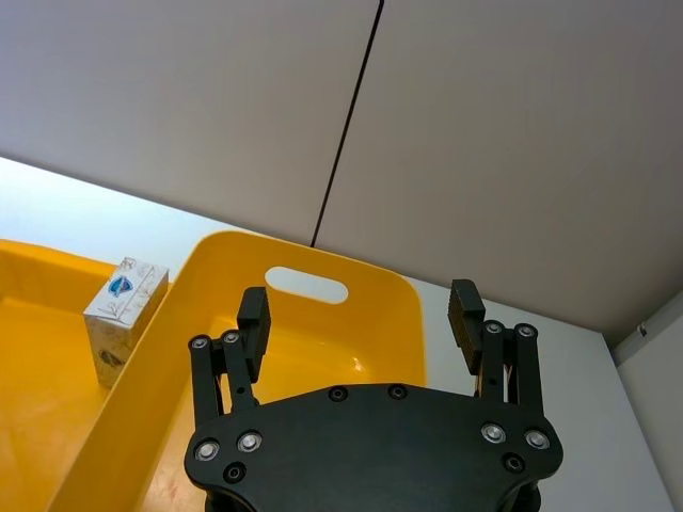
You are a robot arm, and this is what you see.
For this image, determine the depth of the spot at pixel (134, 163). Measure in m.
Roughly 0.499 m.

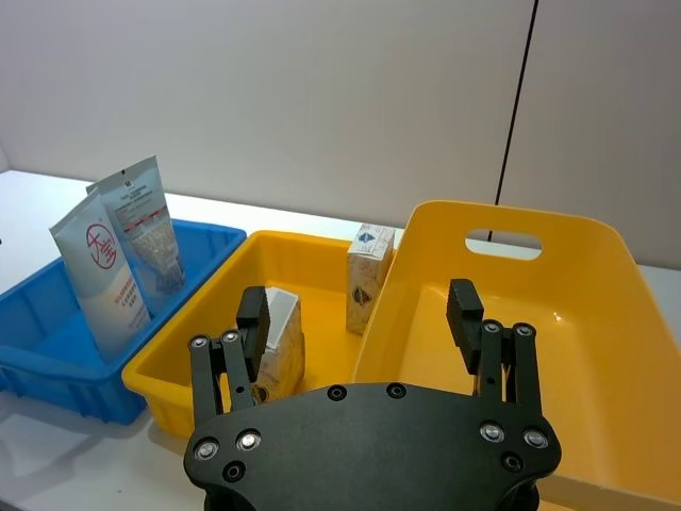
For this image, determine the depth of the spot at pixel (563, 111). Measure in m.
Roughly 0.487 m.

